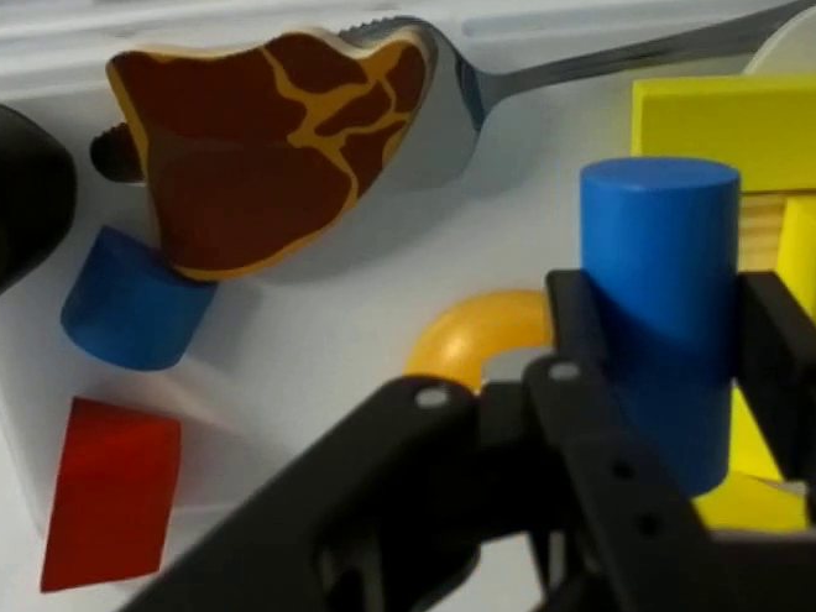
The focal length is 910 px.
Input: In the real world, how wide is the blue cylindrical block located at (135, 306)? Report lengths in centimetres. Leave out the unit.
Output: 3.5
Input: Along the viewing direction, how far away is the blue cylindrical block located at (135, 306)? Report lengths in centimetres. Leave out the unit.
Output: 25.7
